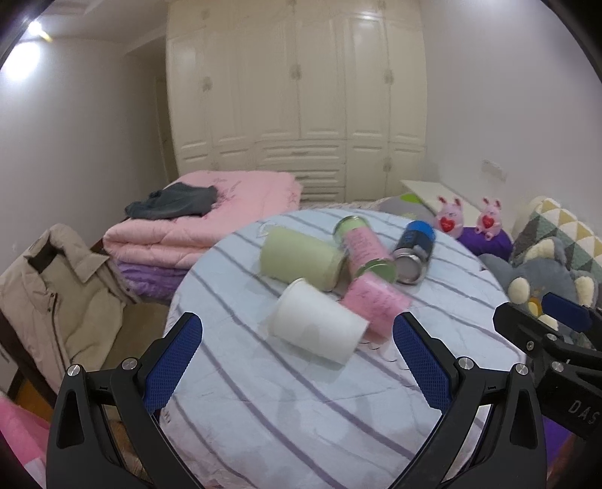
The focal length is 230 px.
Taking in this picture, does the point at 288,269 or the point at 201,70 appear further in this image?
the point at 201,70

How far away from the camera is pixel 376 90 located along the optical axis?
5.085 feet

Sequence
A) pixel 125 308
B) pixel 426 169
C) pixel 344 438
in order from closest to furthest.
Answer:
1. pixel 344 438
2. pixel 125 308
3. pixel 426 169

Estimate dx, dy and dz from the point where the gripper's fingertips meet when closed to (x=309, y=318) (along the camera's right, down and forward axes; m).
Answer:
(0.013, 0.033, 0.084)

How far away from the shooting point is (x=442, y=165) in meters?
1.565

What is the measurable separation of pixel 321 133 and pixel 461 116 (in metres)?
1.171

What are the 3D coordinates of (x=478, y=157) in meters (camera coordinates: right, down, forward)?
(1.213, -0.605, 1.101)

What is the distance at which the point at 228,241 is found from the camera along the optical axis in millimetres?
454

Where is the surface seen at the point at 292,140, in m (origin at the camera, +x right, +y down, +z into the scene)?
(-0.032, -0.911, 1.833)

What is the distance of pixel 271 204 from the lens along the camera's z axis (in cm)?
111.9

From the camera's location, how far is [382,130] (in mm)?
1741

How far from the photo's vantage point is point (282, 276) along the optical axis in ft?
1.064

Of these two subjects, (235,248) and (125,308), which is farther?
(125,308)

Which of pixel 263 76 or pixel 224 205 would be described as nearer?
pixel 224 205

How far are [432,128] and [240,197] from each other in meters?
1.746

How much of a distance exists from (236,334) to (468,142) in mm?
1781

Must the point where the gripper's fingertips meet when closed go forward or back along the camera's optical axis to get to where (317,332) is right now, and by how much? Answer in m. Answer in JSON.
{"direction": "forward", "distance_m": 0.080}

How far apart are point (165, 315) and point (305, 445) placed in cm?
67.1

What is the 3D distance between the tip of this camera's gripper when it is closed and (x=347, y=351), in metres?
0.106

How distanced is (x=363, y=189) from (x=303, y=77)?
113.9cm

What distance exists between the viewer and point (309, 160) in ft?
6.286

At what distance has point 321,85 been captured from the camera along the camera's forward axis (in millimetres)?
1565

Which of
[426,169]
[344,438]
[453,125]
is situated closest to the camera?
[344,438]

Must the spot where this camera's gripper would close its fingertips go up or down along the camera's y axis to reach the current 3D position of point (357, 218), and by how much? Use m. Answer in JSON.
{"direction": "up", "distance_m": 0.085}

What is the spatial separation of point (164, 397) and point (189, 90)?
2.279 m

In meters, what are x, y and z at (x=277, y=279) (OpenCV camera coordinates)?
(-0.029, 0.048, 0.352)

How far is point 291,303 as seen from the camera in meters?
0.221
